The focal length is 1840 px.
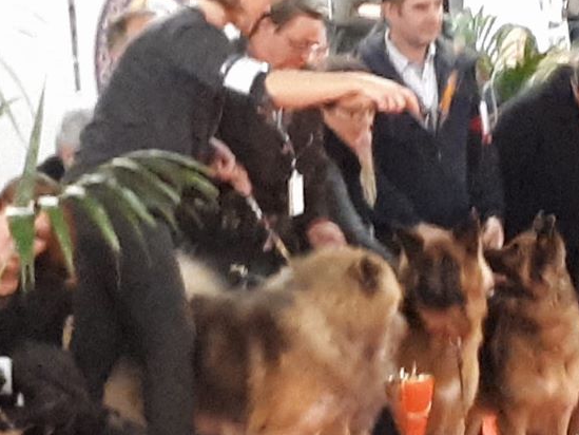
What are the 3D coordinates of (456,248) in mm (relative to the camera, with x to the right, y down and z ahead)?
(488, 91, 5392)

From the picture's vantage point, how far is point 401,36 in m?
5.87

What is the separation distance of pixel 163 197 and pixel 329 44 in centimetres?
261

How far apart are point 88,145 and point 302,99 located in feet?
1.89

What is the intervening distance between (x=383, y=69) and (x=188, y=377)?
1.61 m

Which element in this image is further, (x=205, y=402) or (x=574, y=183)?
(x=574, y=183)

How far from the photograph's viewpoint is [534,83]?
653 cm

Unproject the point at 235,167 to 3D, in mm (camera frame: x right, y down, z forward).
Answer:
(-149, -139, 5095)

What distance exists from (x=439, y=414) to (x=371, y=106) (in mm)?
1017

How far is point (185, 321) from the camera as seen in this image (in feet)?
15.1

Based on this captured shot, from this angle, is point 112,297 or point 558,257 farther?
point 558,257

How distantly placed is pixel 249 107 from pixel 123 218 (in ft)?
2.24

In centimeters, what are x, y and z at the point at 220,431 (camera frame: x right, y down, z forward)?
(-18, 56, 483)

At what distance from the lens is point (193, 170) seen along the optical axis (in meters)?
4.49

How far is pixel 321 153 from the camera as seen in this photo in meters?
5.42

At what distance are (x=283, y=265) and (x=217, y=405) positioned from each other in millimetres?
619

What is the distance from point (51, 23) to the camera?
20.4 ft

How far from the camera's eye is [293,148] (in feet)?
17.4

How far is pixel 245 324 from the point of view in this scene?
477cm

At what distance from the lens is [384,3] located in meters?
5.88

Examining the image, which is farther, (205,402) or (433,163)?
(433,163)
